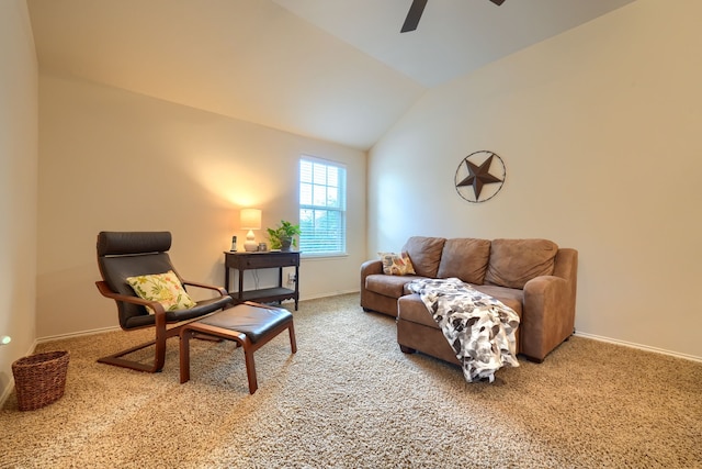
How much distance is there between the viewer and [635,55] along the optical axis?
252 cm

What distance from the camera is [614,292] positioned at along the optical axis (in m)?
2.62

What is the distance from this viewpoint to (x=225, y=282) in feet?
11.5

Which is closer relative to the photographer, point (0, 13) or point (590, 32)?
point (0, 13)

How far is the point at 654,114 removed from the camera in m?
2.44

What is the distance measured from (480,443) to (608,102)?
3.12 metres

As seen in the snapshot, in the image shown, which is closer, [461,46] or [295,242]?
[461,46]

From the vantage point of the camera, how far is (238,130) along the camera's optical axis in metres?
3.63

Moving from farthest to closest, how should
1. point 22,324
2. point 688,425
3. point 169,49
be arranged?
point 169,49 > point 22,324 > point 688,425

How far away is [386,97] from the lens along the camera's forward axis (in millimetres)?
4023

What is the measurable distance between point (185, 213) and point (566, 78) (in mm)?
4283

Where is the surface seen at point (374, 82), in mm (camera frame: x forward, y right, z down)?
(3730, 308, -1974)

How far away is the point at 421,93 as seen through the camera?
4.16 m

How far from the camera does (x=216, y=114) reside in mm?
3451

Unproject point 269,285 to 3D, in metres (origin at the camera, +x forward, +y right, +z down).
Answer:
(3.94, -1.12, 0.69)

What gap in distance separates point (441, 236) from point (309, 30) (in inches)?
112

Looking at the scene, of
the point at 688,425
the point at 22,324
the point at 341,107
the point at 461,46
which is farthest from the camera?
the point at 341,107

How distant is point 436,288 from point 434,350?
50 cm

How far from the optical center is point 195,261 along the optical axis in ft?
10.9

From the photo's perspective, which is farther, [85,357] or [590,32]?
[590,32]

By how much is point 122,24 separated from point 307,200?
103 inches

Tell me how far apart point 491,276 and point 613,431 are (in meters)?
1.70

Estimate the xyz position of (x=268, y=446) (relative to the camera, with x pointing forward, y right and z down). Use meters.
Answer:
(1.32, -0.38, 0.98)
